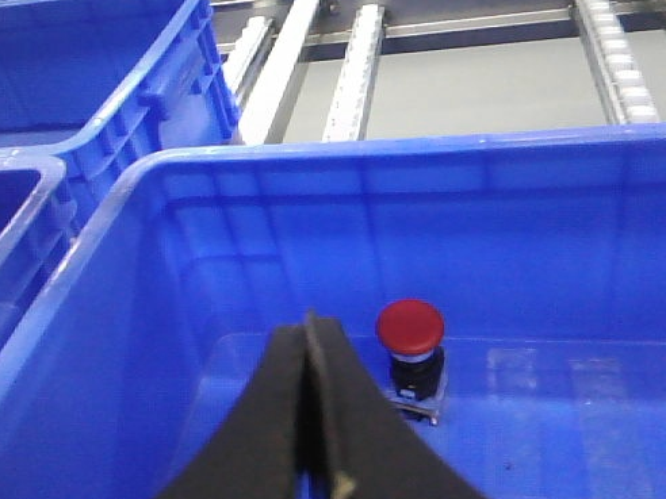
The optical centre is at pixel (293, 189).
### Suppose the fingertips of the gripper sit at the origin. Along the camera axes, x right, y down, z forward, where is the red button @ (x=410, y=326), in cm?
6.4, 4.6, 26.3

